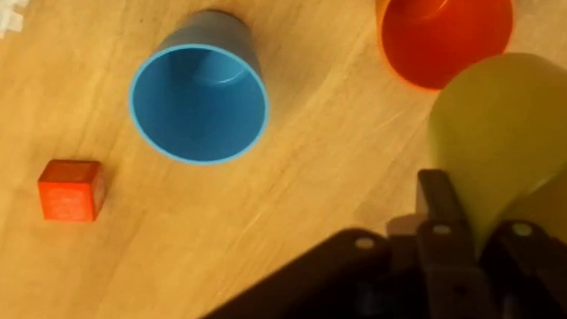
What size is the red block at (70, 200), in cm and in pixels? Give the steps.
Actual span ≈ 4.7 cm
Edge pixels: (70, 160), (70, 223)
Span in the image = 223 - 160 = 63 px
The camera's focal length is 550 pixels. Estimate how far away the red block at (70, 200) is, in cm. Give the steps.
Depth = focal length × actual span / span in the image = 550 × 4.7 / 63 = 41.0 cm
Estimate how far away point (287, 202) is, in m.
0.460
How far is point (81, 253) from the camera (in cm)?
46.9
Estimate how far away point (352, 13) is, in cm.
37.4
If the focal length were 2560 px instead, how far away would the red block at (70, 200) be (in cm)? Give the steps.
Depth = focal length × actual span / span in the image = 2560 × 4.7 / 63 = 191.0 cm
